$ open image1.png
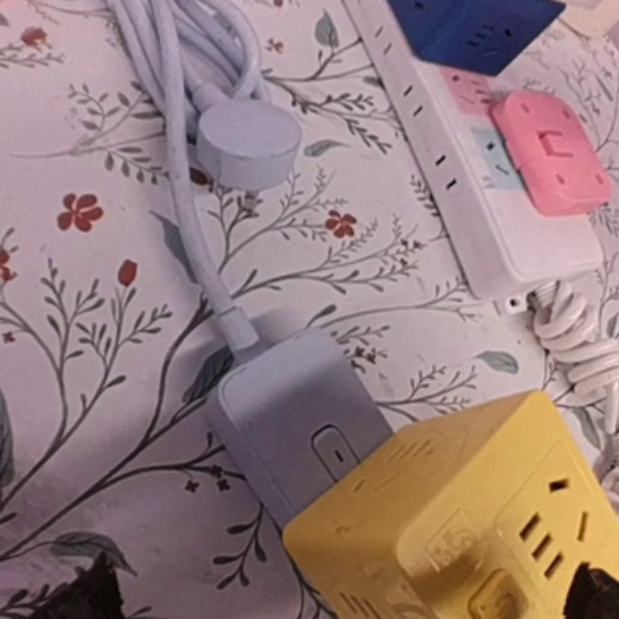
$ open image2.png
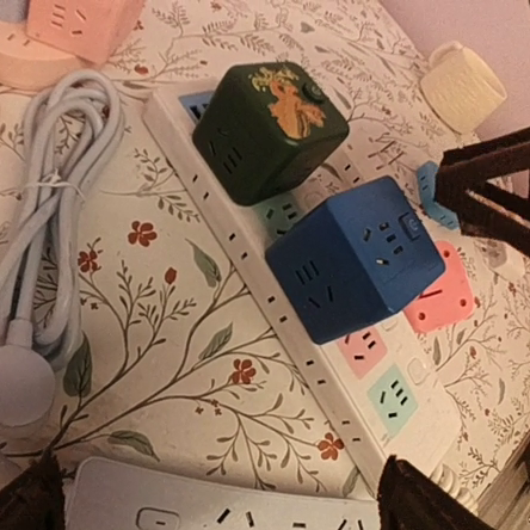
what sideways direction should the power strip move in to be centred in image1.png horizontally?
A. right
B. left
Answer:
B
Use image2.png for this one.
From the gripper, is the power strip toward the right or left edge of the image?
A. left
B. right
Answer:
A
